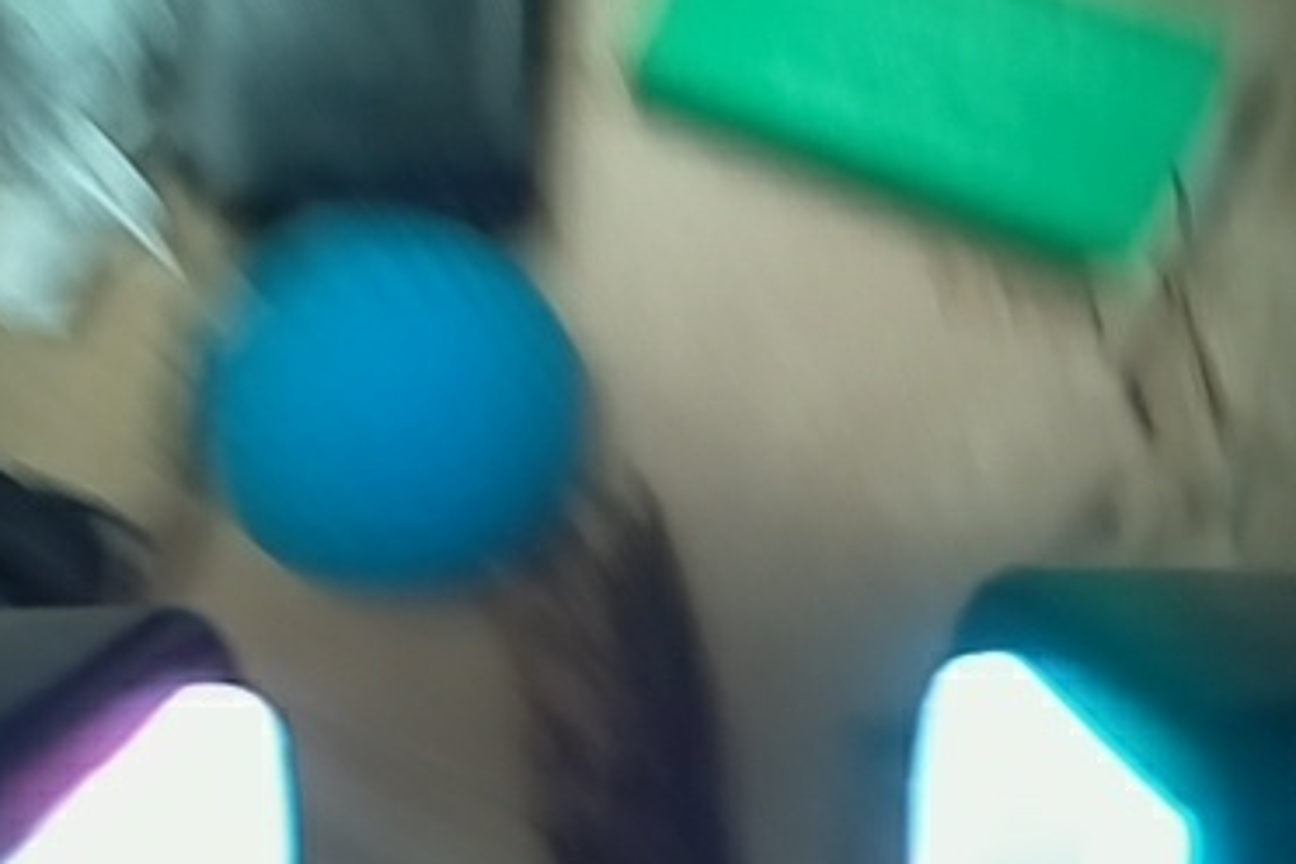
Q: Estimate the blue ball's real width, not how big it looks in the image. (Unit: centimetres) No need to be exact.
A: 4 cm
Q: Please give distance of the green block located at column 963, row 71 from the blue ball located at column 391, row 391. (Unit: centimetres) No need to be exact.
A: 7 cm
